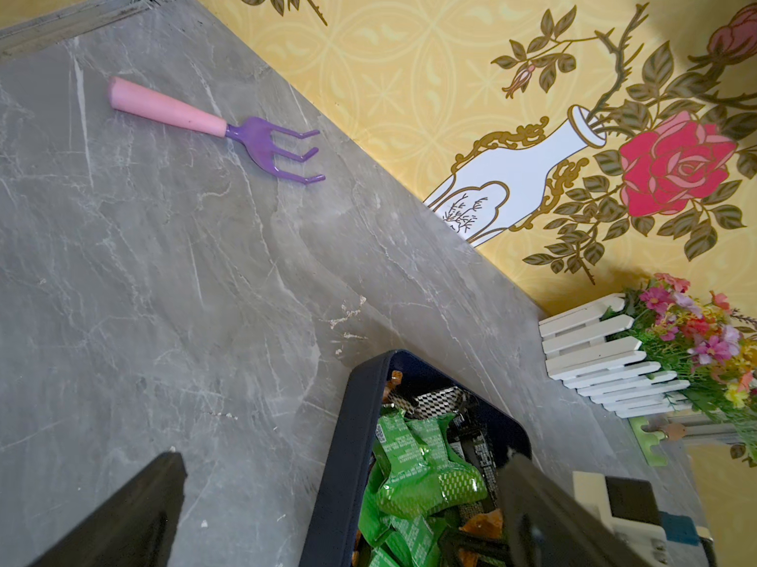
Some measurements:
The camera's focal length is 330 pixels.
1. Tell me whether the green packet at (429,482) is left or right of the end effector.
right
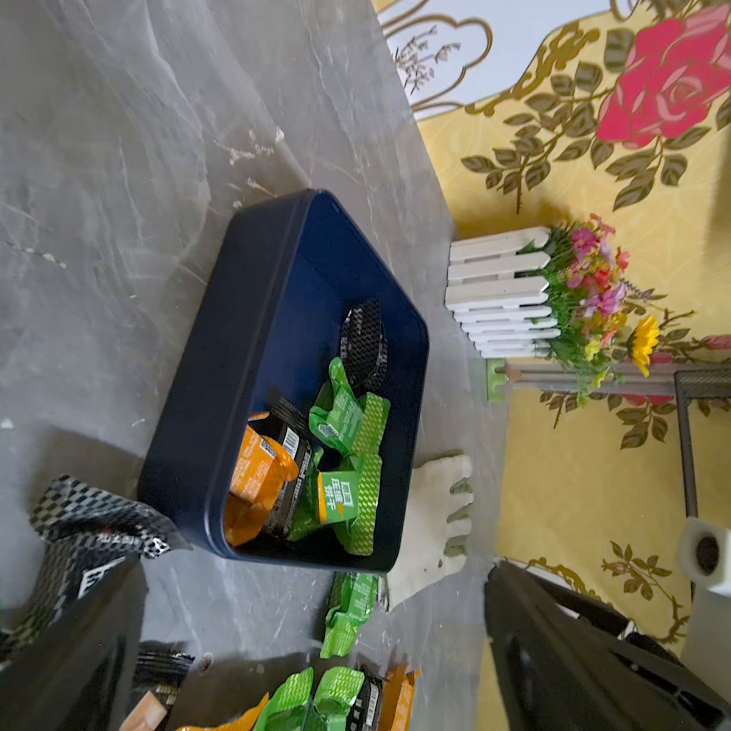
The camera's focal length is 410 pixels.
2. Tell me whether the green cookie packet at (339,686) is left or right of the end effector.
right
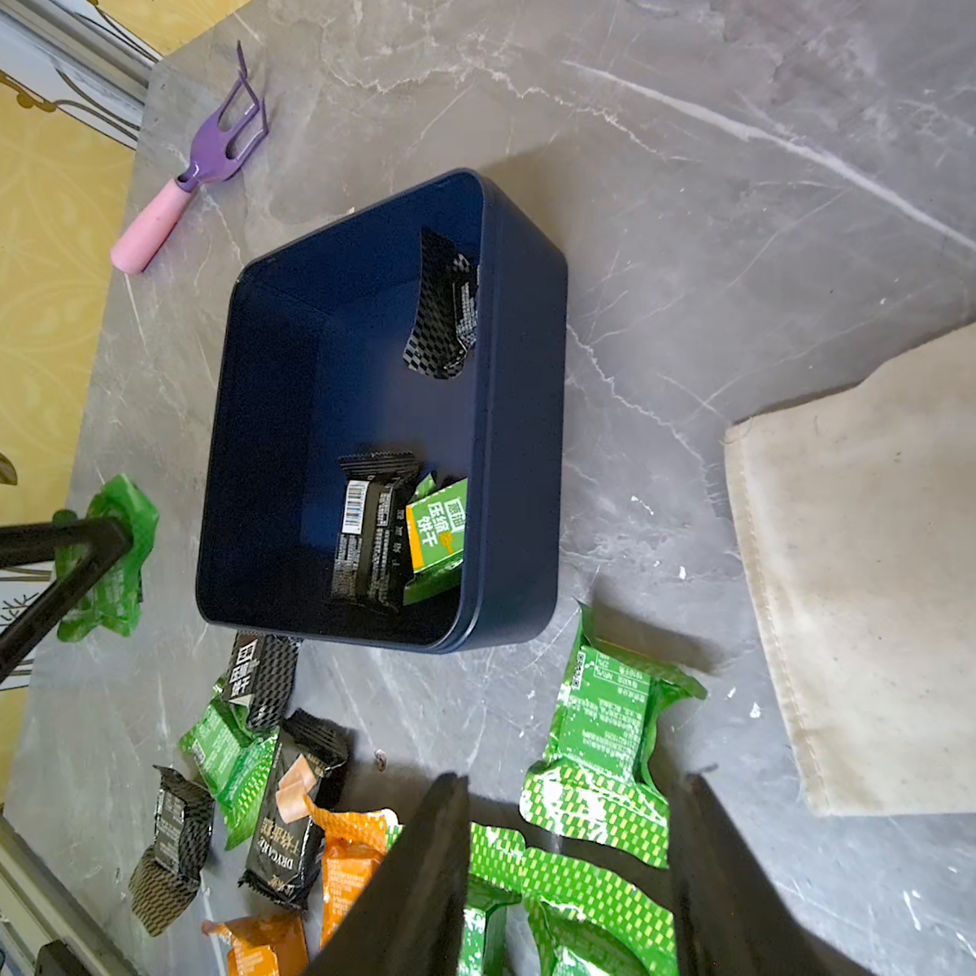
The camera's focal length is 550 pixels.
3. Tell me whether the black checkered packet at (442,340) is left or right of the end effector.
left
